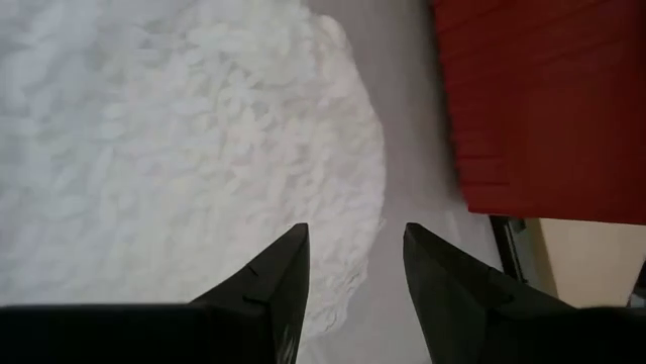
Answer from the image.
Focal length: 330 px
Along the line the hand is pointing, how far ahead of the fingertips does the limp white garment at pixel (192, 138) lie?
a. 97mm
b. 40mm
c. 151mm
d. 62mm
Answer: c.
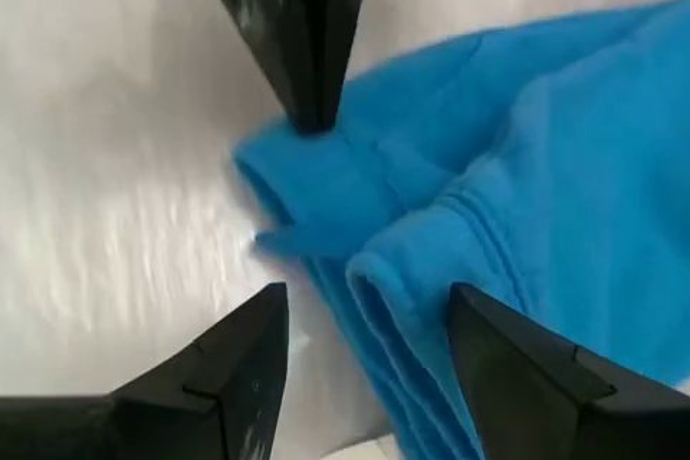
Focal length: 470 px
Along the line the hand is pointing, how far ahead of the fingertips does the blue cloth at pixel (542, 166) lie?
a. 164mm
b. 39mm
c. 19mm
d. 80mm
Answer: b.
